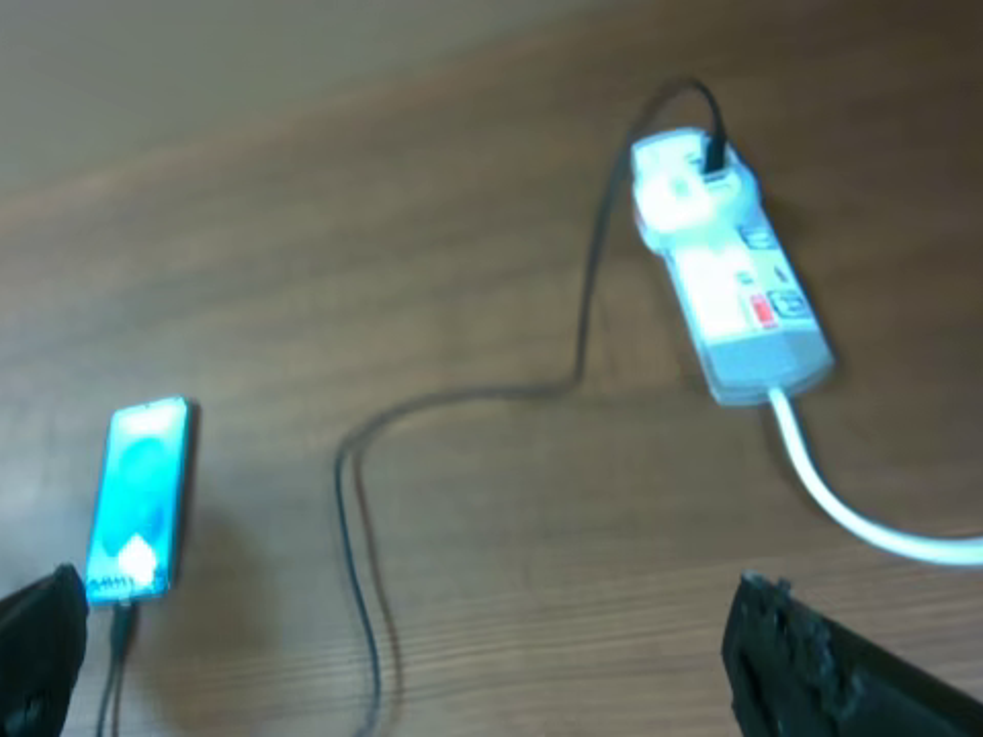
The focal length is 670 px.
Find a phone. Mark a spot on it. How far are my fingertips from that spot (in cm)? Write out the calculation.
Where the fingertips would meet: pixel (405, 610), depth ~ 9.5 cm
Phone: pixel (134, 555), depth ~ 44.9 cm
Forward = object depth - fingertip depth = 44.9 - 9.5 = 35.4 cm
Right of the fingertips ~ -18.5 cm
Down from the fingertips ~ 9.3 cm
Total distance = sqrt(forward**2 + right**2 + down**2) = sqrt(35.4**2 + (-18.5)**2 + 9.3**2) = 41.0 cm
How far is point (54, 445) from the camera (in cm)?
52.9
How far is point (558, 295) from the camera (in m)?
0.47
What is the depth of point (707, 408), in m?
0.40
